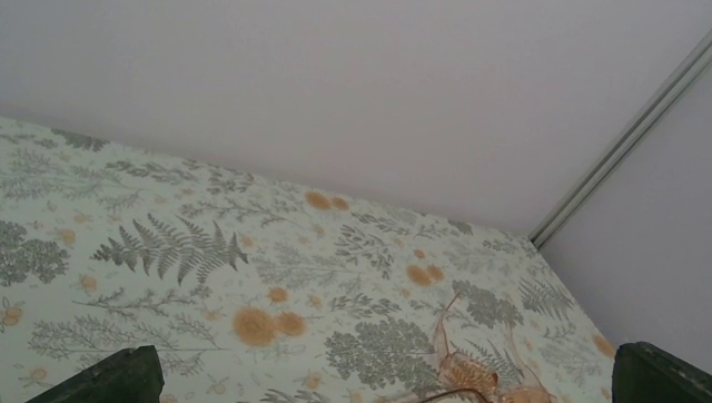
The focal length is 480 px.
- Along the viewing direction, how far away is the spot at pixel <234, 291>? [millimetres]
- 502 millimetres.
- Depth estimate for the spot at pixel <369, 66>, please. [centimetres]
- The depth is 63.3 centimetres.
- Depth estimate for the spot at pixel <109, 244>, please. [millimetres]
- The depth is 473 millimetres.
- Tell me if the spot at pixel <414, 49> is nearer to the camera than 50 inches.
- Yes.
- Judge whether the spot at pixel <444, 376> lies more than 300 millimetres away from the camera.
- Yes.
